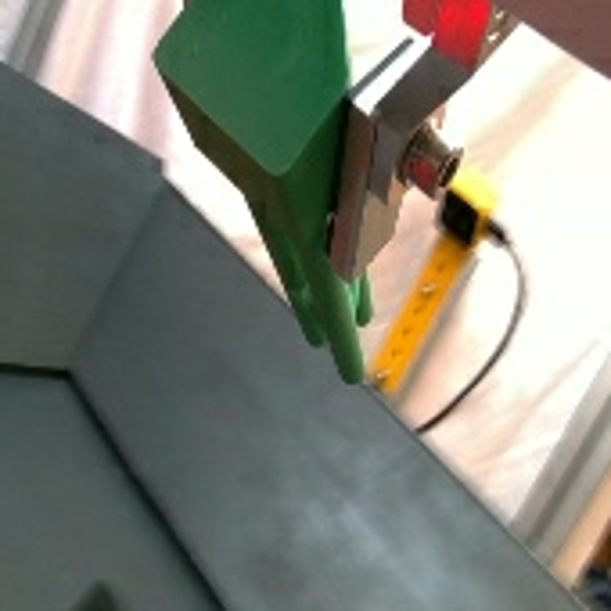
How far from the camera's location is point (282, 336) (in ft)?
1.806

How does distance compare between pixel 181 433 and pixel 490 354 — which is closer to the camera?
pixel 181 433

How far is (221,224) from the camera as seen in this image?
2.408ft

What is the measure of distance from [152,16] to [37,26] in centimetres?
23.5

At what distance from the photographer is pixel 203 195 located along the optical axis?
0.756m

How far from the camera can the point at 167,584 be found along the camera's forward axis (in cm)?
40.7

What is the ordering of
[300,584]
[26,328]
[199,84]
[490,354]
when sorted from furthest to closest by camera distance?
[490,354]
[26,328]
[300,584]
[199,84]

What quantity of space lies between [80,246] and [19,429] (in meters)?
0.162

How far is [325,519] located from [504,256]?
0.289m

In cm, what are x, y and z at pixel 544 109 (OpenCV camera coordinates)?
(24.5, -15.2, 59.8)

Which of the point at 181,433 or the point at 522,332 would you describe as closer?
the point at 181,433

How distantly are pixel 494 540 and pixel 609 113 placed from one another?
0.337 metres

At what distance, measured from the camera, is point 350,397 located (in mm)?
521

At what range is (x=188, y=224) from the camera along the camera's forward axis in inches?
24.38

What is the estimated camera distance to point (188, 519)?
1.467ft

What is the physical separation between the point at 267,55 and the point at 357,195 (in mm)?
29

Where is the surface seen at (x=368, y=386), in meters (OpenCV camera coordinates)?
(0.057, 0.056, 0.530)

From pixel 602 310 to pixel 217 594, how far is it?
1.290ft

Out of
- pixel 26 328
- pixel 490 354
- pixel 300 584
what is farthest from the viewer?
pixel 490 354

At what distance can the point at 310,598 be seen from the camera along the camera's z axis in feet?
1.391

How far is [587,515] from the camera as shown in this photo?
0.507 metres

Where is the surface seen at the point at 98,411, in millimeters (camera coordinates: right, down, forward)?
(-186, 72, 494)

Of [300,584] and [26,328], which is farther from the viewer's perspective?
[26,328]
